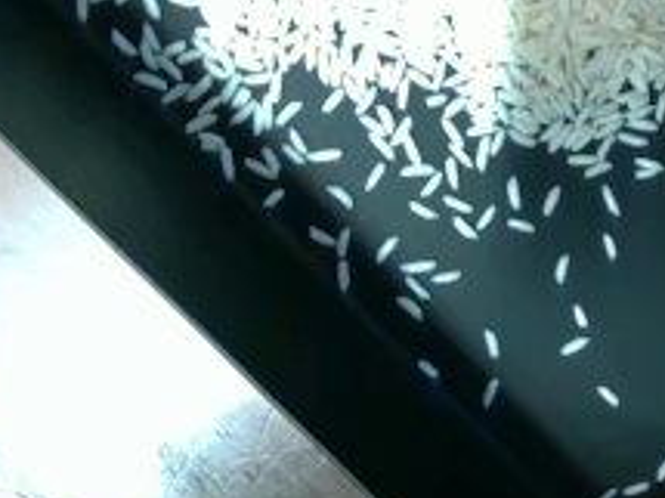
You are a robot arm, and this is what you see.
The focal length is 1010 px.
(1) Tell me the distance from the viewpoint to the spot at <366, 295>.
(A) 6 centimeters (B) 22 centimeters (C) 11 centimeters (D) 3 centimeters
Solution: B
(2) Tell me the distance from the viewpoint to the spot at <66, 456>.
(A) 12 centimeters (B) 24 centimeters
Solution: B
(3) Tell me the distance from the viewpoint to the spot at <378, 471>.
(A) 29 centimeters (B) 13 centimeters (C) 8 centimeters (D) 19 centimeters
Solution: D
